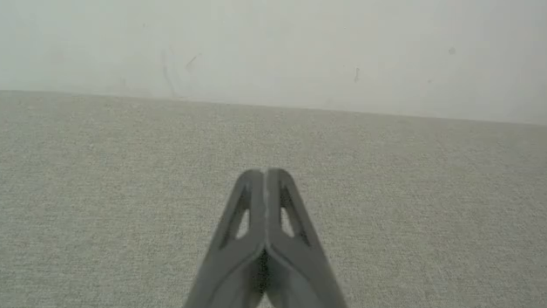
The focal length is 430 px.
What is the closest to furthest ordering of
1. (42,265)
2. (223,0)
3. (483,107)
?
(42,265), (223,0), (483,107)

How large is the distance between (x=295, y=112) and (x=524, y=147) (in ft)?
0.689

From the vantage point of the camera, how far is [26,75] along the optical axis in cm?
58.1

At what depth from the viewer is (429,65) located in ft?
1.926

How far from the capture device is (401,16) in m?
0.545

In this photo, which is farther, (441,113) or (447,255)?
(441,113)

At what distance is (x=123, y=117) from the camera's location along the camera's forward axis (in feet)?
1.327

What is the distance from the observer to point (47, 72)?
580 millimetres

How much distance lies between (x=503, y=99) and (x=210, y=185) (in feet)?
1.660

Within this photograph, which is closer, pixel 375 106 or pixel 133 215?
pixel 133 215

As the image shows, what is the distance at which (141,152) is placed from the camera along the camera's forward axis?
35.0 centimetres

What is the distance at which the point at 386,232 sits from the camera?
0.281m

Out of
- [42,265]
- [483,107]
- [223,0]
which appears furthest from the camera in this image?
[483,107]

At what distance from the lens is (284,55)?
22.54 inches

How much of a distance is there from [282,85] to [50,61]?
1.037 feet

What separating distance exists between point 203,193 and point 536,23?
515 mm

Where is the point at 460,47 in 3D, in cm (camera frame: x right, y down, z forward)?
(25.5, -14.5, 57.4)

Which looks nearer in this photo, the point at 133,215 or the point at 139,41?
the point at 133,215

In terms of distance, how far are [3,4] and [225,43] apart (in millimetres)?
281

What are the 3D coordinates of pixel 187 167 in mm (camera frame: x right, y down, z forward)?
(-66, 10, 331)

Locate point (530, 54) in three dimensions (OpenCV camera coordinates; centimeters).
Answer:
(35.9, -13.8, 58.2)

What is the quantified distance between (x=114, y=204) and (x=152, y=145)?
0.080 m

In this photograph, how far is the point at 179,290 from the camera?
0.239 m
